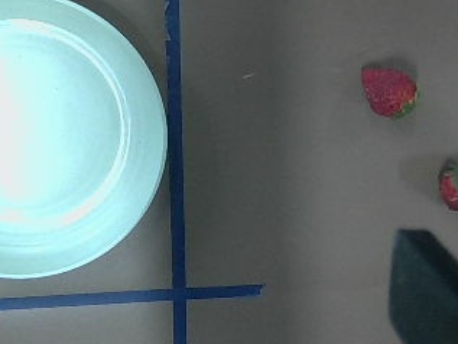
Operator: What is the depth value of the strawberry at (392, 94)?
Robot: approximately 43.9 centimetres
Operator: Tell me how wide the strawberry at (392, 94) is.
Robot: approximately 3.1 centimetres
